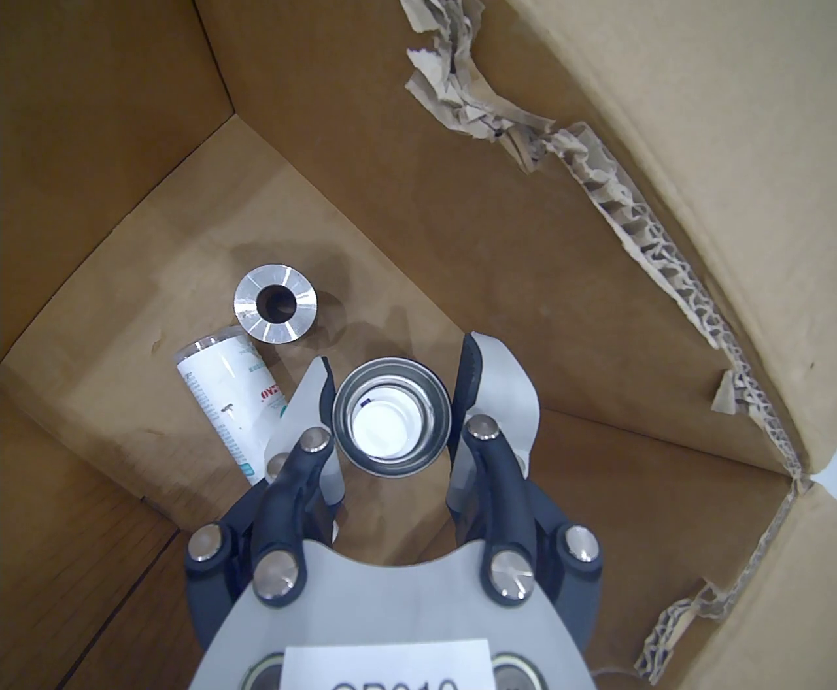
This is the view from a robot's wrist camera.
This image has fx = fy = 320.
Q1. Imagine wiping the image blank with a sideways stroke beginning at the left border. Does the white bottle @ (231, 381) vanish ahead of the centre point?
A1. yes

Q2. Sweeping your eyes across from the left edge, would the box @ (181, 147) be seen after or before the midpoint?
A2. before

